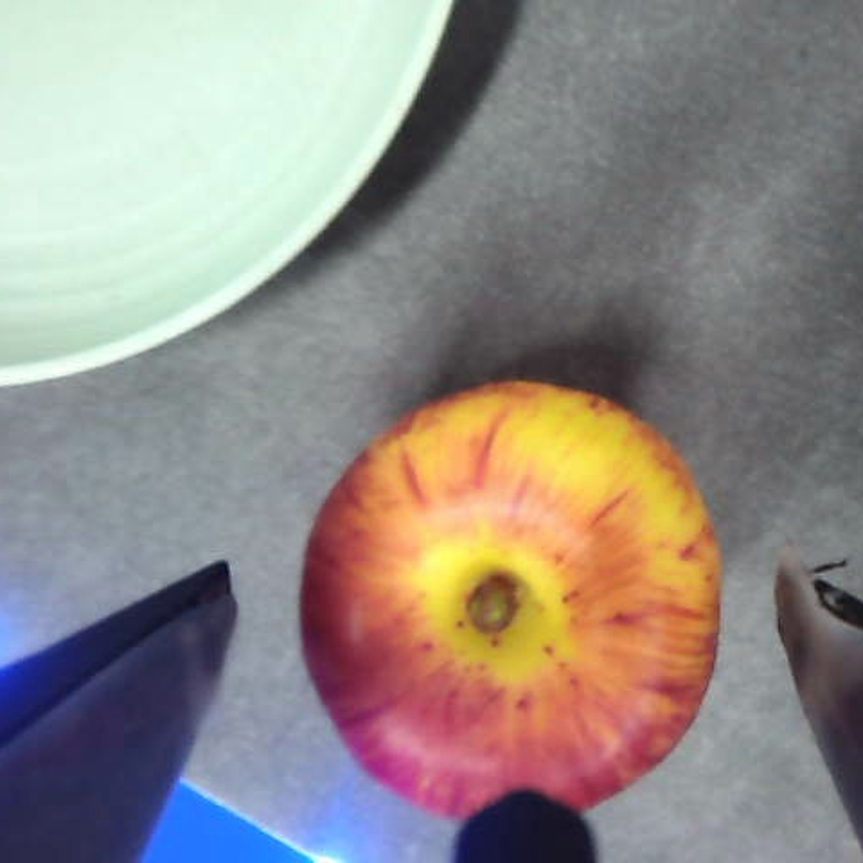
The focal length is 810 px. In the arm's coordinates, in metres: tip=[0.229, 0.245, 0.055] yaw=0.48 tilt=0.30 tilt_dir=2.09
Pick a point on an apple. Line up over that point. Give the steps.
Apple: pixel (511, 574)
Going straight down, the gripper lands at: (511, 585)
Error right in the image ≈ 0.000 m
Error up in the image ≈ 0.007 m
Image right, in the arm's axes = (cos(yaw), sin(yaw)) = (cos(0.48), sin(0.48)) = (0.887, 0.462)
Image up, in the arm's axes = (-sin(yaw), cos(yaw)) = (-0.462, 0.887)
Move = error right × image right + error up × image up = 0.000 × (0.887, 0.462) + 0.007 × (-0.462, 0.887) = (-0.003, 0.006) m
Target = tip + move = (0.229, 0.245) + (-0.003, 0.006) = (0.226, 0.251) m
Length of the move = √((-0.003)² + 0.006²) = 0.007 m
Lined up before the move (within 0.02 m)? 0.007 < 0.02, so yes
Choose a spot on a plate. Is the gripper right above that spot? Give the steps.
Plate: pixel (135, 157)
Going straight down, the gripper lands at: (511, 585)
Error right in the image ≈ -0.080 m
Error up in the image ≈ 0.079 m
Image right, in the arm's axes = (cos(yaw), sin(yaw)) = (cos(0.48), sin(0.48)) = (0.887, 0.462)
Image up, in the arm's axes = (-sin(yaw), cos(yaw)) = (-0.462, 0.887)
Move = error right × image right + error up × image up = -0.080 × (0.887, 0.462) + 0.079 × (-0.462, 0.887) = (-0.107, 0.033) m
Target = tip + move = (0.229, 0.245) + (-0.107, 0.033) = (0.122, 0.278) m
Length of the move = √((-0.107)² + 0.033²) = 0.112 m
Lined up (within 0.02 m)? 0.112 ≥ 0.02, so no
